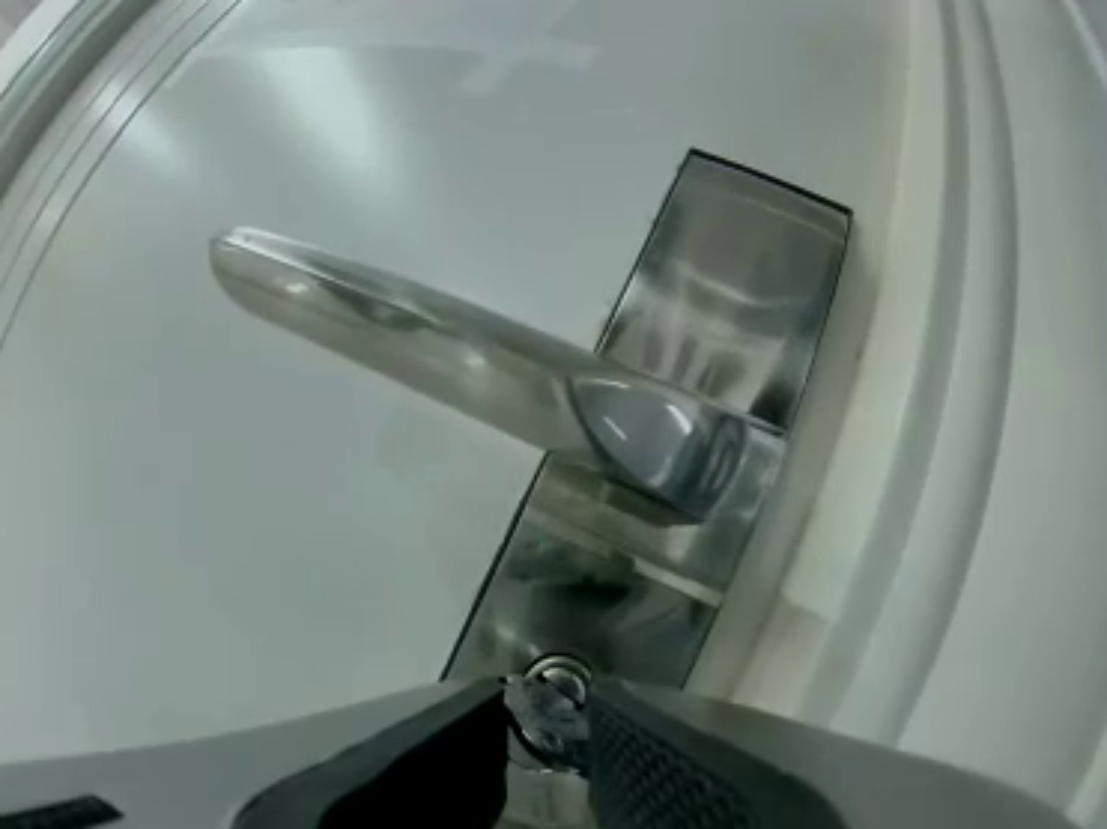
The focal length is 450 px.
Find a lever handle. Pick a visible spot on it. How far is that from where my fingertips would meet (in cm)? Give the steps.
Where the fingertips would meet: at (519, 670), depth ≈ 10.7 cm
Lever handle: at (672, 445), depth ≈ 7.4 cm
Ahead = object depth − fingertip depth = 7.4 − 10.7 = -3.3 cm
Right of the fingertips ≈ 2.8 cm
Down from the fingertips ≈ -5.5 cm
Distance = √(ahead² + right² + down²) = √((-3.3)² + 2.8² + (-5.5)²) = 7.0 cm
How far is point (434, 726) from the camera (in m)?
0.084
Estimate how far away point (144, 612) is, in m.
0.152
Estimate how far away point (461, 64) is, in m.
0.179
